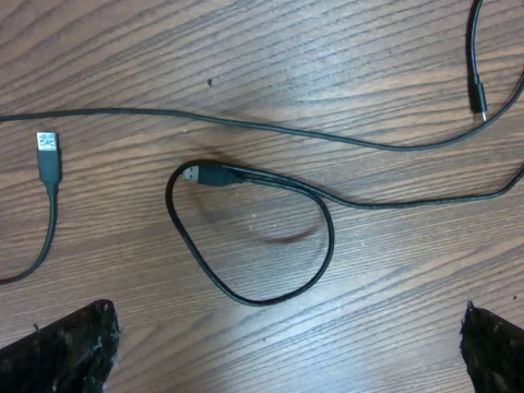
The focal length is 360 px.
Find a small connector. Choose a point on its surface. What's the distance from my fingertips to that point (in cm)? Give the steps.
Where the fingertips would meet: pixel (292, 322), depth ≈ 9.5 cm
Small connector: pixel (48, 143), depth ≈ 26.6 cm
Forward = object depth − fingertip depth = 26.6 − 9.5 = 17.1 cm
Right of the fingertips ≈ -18.6 cm
Down from the fingertips ≈ -7.4 cm
Total distance = √(forward² + right² + down²) = √(17.1² + (-18.6)² + (-7.4)²) = 26.3 cm
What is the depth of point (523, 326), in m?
0.35
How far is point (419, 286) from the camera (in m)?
0.33
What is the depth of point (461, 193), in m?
0.31
